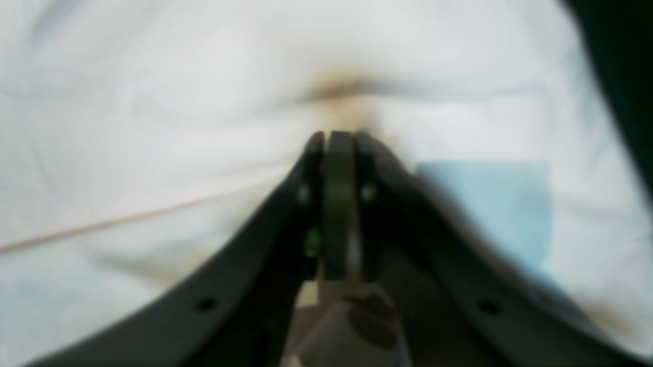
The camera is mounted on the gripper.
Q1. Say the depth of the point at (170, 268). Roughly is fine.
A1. The depth is 16 centimeters.

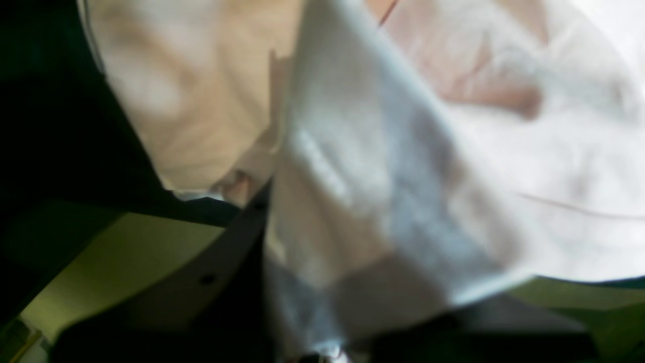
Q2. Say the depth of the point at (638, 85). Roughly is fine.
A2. The depth is 13 centimeters.

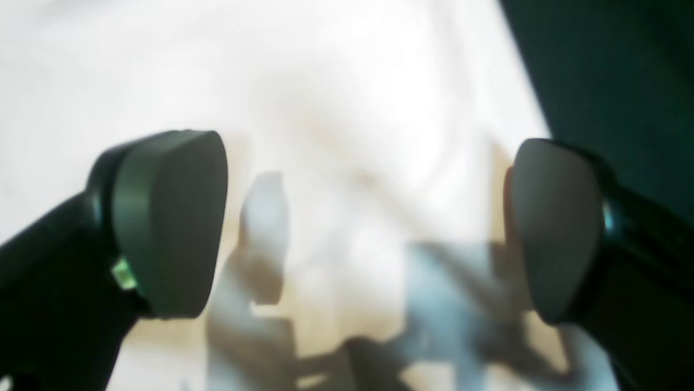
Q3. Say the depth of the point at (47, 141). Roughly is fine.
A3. The depth is 18 centimeters.

